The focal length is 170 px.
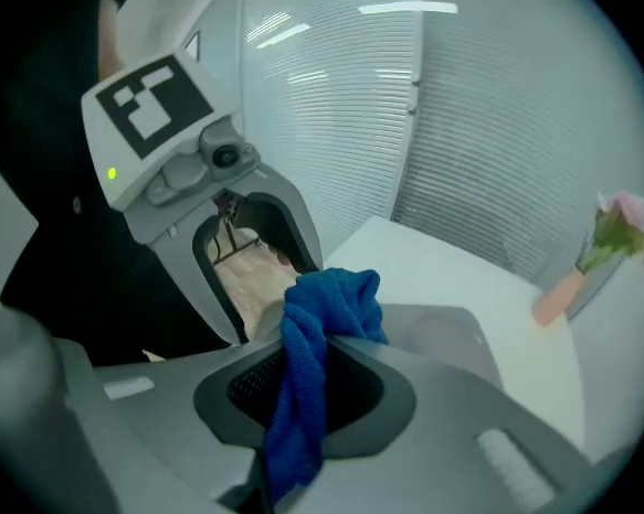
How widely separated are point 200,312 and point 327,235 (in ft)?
2.922

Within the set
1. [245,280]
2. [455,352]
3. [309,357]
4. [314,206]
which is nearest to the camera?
[309,357]

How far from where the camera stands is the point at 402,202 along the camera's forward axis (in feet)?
2.079

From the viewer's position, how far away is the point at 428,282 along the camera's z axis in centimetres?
26.3

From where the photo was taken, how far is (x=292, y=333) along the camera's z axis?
0.089 meters

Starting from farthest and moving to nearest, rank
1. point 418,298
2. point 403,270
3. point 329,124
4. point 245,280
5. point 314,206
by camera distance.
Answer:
point 245,280
point 314,206
point 329,124
point 403,270
point 418,298

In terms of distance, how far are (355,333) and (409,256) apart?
260 mm

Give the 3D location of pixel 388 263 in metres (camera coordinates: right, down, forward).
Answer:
(0.123, 0.011, 0.300)

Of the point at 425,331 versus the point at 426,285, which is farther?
the point at 426,285

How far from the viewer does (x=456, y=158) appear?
428 millimetres

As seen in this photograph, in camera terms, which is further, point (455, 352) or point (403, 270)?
point (403, 270)

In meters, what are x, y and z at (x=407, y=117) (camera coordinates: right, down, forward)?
(0.293, -0.469, 0.431)

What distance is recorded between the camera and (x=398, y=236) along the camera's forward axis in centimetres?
36.3

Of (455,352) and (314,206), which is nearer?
(455,352)

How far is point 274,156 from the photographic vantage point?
879 millimetres

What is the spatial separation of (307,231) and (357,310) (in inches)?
2.80

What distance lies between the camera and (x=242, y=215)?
135 mm

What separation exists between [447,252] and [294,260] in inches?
13.92

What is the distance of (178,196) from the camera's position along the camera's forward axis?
0.246ft

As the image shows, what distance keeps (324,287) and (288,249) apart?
0.159 ft

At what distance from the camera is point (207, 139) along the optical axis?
0.066 m

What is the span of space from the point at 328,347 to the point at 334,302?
0.099 ft

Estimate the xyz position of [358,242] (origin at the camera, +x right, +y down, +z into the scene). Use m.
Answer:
(0.077, -0.031, 0.348)
